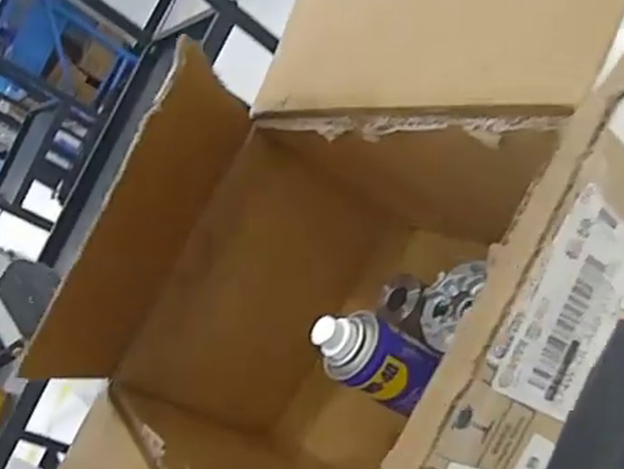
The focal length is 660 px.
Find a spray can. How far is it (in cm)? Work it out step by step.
Pixel: (363, 353)
Endpoints: (353, 387), (386, 325)
Size in the image = sqrt((386 - 353)^2 + (387 - 325)^2) = 70 px
Physical size ≈ 4.0 cm
Distance from the camera = focal length * physical size / size in the image = 660 * 4.0 / 70 = 37.7 cm
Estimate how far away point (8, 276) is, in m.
0.429
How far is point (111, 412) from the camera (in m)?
0.466
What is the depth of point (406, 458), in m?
0.237
